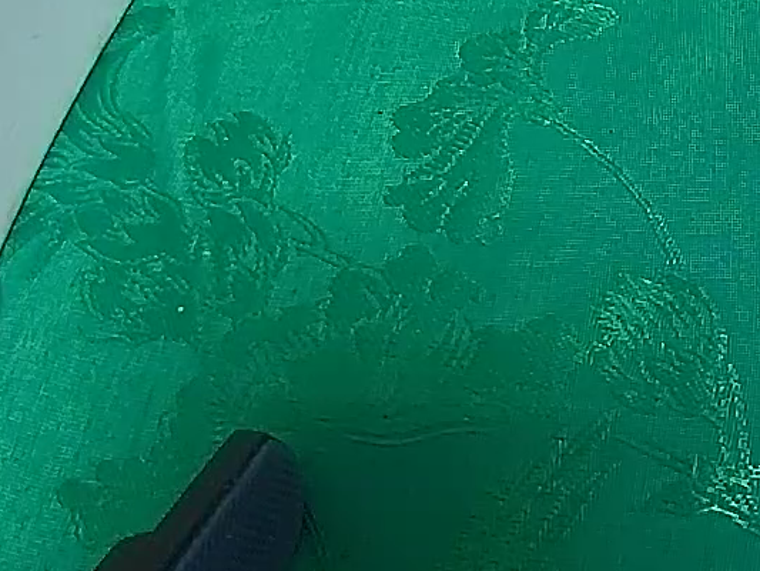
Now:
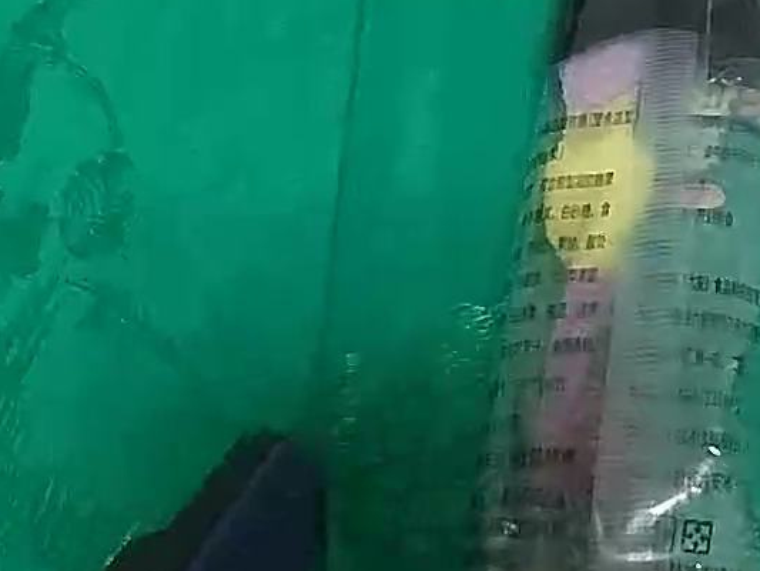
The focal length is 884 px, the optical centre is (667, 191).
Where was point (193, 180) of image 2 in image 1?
out of view
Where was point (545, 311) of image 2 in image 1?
moved
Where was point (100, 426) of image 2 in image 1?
out of view
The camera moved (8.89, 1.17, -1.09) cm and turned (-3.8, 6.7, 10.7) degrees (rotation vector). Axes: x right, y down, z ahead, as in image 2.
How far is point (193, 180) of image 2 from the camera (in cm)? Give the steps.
In image 1: out of view, so can't triangulate
Depth by eye ≈ 13.8 cm
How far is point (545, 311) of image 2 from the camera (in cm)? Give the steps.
In image 1: it moved, so can't triangulate
Depth by eye ≈ 11.6 cm
